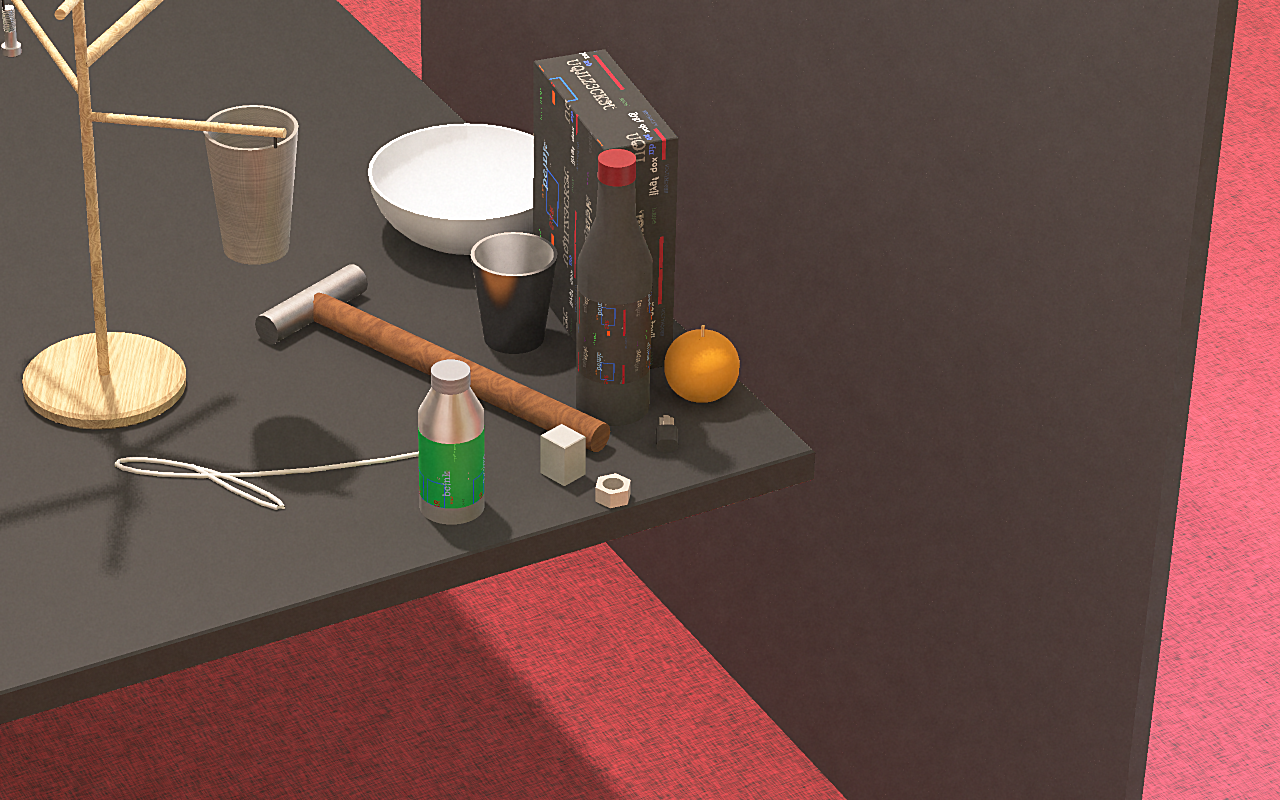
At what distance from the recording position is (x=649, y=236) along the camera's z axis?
2.937 meters

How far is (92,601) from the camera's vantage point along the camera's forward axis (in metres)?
2.719

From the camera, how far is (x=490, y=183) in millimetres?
3233

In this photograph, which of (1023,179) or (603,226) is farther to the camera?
(1023,179)

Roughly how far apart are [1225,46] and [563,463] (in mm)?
628

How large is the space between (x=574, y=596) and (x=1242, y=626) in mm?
756

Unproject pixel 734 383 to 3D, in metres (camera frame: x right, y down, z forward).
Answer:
(0.077, -0.013, 2.955)

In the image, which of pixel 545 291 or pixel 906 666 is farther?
pixel 906 666

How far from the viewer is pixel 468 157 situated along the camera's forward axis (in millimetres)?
3238

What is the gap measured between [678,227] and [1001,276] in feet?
2.067

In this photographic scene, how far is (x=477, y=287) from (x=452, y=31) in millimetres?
1271

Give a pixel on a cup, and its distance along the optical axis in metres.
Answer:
(253, 183), 2.807 metres

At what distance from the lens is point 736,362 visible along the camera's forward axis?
294.9cm

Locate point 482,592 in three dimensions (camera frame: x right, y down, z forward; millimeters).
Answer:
(-179, 219, 4118)

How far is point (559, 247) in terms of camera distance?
3032mm

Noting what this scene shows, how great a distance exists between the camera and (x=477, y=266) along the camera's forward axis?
9.789ft

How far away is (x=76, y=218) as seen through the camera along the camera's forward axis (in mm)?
3199

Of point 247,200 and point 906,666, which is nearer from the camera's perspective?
point 247,200
